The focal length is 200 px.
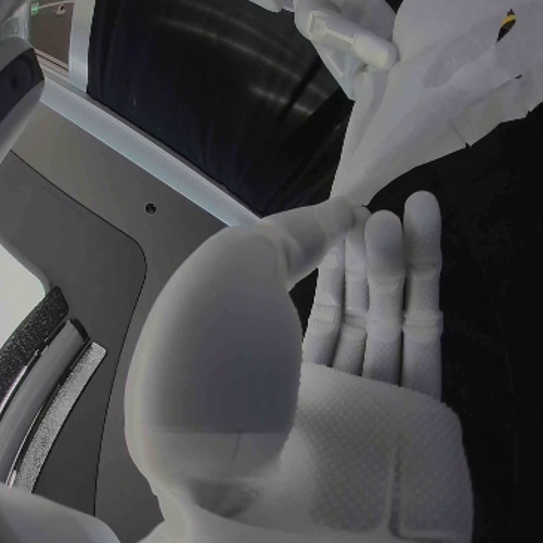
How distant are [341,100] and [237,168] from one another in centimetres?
82.4

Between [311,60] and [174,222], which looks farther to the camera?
[174,222]

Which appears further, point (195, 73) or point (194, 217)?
point (194, 217)

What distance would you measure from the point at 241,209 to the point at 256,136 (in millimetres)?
531

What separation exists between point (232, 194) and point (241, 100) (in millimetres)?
663

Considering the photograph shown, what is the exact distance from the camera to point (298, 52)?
79.4cm

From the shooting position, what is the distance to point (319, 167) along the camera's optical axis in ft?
3.946

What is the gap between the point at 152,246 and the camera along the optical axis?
1150 millimetres

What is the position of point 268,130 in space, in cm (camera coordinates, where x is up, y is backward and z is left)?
(71.8, -116.1, 2.9)

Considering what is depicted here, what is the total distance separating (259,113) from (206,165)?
561 mm

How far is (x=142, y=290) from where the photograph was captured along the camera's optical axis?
1069 millimetres

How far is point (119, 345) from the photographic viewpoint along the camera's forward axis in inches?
36.75

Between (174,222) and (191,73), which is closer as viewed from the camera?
(191,73)

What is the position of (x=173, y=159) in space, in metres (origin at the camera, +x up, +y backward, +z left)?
(0.658, -1.325, 0.742)

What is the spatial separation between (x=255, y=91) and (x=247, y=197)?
2.408ft

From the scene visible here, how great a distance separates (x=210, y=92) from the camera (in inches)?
39.66

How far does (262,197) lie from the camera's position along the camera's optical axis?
5.253ft

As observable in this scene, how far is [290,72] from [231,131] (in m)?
0.500

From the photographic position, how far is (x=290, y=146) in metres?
1.225

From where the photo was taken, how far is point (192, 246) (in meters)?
1.313

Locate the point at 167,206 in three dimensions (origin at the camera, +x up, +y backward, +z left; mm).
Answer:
(351, -1248, 712)
